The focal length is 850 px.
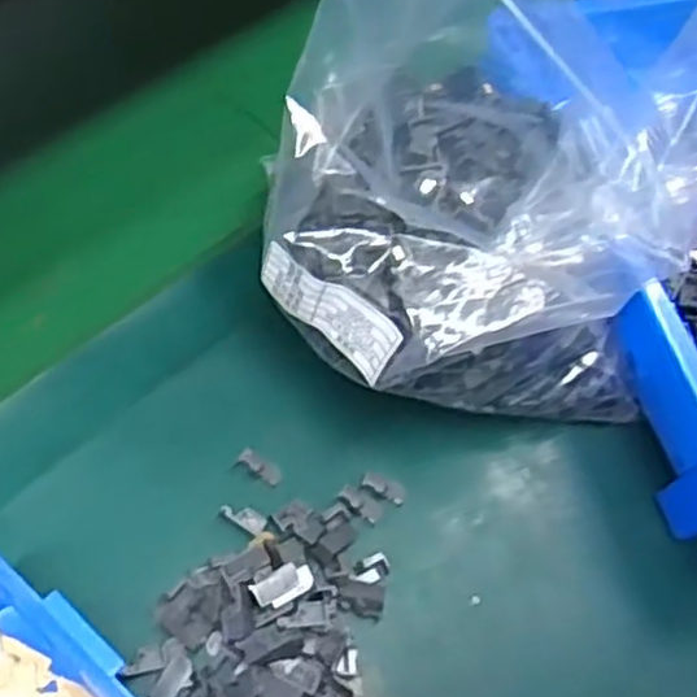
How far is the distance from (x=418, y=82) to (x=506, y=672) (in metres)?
0.287

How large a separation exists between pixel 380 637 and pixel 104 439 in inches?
6.15

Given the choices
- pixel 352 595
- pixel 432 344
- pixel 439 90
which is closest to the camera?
pixel 432 344

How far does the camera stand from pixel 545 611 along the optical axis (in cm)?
41.4

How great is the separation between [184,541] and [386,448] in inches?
4.29

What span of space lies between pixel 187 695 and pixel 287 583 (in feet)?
0.200

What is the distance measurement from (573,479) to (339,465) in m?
0.120

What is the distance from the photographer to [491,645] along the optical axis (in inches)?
15.92

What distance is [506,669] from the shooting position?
0.400m

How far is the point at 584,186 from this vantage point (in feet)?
1.220

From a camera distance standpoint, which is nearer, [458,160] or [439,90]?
[458,160]

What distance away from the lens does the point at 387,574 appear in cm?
40.3

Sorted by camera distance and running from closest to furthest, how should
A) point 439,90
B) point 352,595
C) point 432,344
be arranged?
point 432,344 → point 352,595 → point 439,90

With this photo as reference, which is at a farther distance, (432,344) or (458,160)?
(458,160)

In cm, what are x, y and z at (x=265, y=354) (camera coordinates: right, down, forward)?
(-4.5, 0.3, 44.6)

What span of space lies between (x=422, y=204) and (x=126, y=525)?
202mm

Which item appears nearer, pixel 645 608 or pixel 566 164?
pixel 566 164

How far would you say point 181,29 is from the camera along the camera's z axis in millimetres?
651

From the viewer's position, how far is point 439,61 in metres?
0.451

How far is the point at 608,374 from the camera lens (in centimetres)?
44.0

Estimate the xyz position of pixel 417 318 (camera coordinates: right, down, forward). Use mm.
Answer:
(27, -13, 352)

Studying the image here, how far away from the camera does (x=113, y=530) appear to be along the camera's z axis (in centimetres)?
38.8

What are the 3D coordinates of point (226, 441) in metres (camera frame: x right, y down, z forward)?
(-0.061, 0.046, 0.417)
